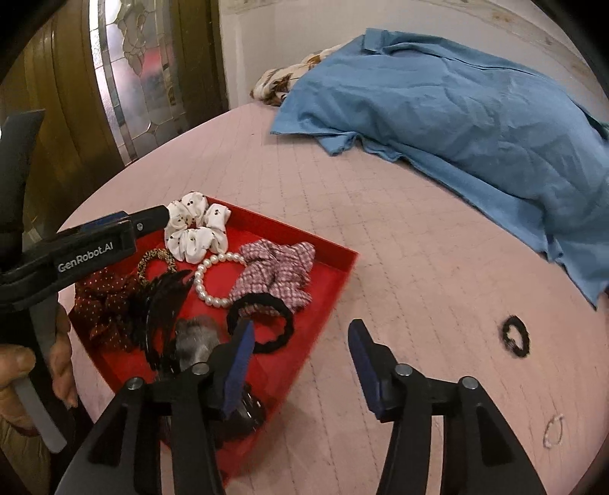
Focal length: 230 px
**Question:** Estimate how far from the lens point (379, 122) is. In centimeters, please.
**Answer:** 40.6

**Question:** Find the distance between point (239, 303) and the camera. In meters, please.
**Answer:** 0.184

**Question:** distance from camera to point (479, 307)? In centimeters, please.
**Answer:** 22.1

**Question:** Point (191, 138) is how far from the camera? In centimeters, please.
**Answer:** 52.2

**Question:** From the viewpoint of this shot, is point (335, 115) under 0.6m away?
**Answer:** Yes.

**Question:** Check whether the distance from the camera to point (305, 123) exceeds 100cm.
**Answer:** No.

